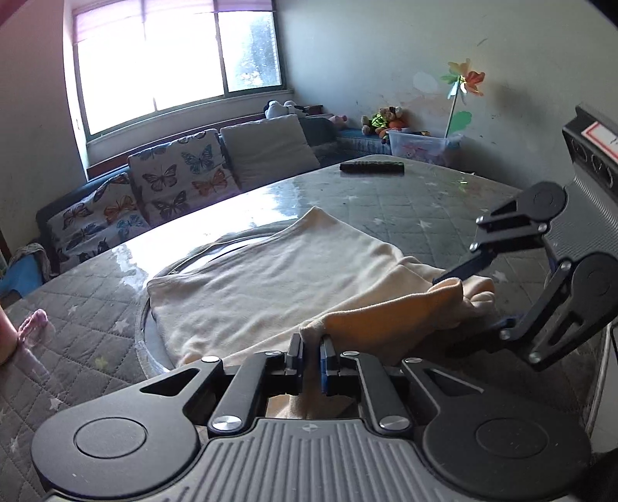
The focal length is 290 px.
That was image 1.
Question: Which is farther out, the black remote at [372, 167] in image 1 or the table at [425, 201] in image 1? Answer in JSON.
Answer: {"value": "black remote"}

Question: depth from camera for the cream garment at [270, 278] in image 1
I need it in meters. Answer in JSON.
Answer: {"value_m": 0.330}

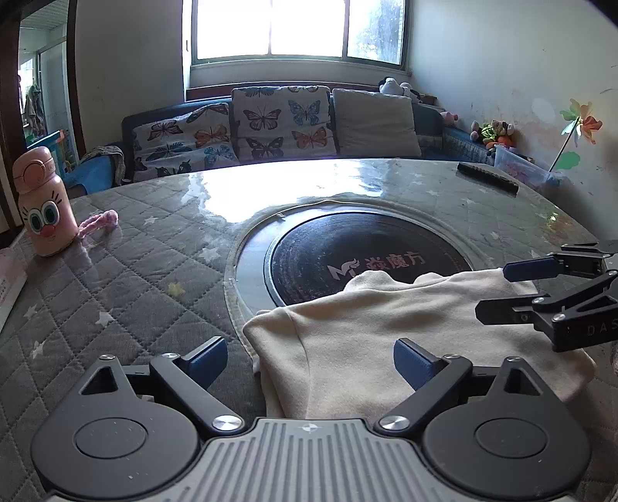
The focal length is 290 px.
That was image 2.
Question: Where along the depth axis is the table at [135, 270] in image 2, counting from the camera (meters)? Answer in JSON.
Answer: {"value_m": 0.267}

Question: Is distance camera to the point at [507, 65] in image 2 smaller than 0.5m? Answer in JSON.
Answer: {"value": false}

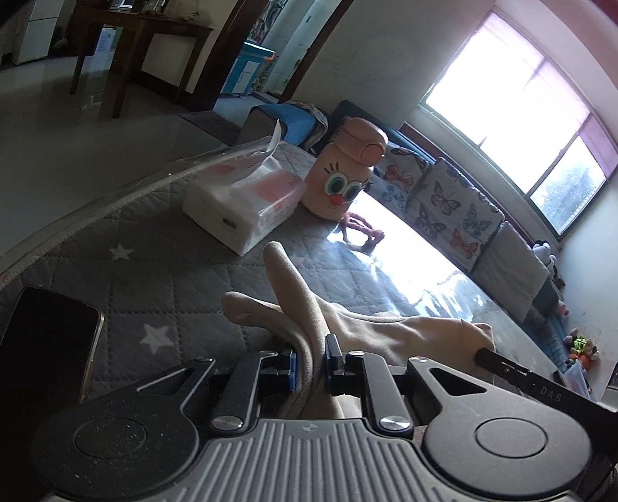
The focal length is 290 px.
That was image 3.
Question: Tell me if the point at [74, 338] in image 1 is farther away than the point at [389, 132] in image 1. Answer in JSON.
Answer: {"value": false}

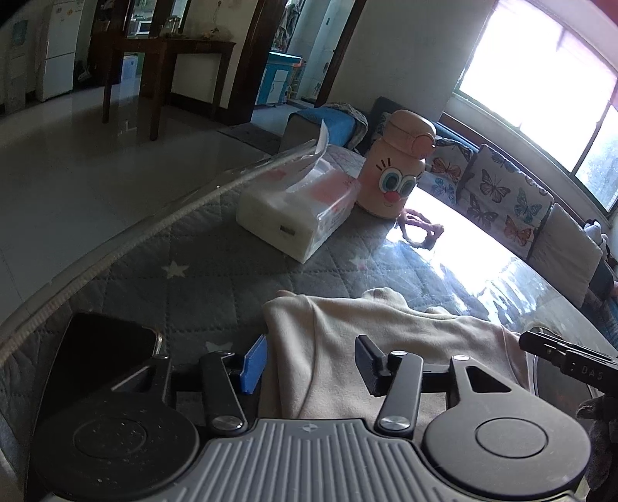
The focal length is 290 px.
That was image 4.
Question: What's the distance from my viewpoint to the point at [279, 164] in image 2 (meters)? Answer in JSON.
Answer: {"value_m": 0.526}

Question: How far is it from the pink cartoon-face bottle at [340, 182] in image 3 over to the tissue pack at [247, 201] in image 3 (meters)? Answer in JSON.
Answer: {"value_m": 0.163}

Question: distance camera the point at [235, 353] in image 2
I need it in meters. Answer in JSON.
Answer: {"value_m": 0.200}

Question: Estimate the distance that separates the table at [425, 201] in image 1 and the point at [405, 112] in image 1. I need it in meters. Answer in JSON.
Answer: {"value_m": 1.683}

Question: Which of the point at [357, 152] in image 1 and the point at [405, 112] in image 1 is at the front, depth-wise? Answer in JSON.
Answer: {"value": "point at [405, 112] in image 1"}

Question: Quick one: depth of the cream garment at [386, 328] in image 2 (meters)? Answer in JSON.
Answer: {"value_m": 0.201}

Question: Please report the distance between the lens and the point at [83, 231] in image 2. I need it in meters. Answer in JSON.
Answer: {"value_m": 0.301}

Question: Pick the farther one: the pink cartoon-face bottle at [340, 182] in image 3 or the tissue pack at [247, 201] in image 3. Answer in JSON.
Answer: {"value": "pink cartoon-face bottle"}

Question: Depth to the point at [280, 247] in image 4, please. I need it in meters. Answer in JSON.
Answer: {"value_m": 0.275}

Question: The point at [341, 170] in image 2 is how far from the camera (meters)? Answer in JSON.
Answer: {"value_m": 0.514}

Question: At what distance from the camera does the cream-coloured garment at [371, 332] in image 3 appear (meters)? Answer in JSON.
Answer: {"value_m": 0.229}

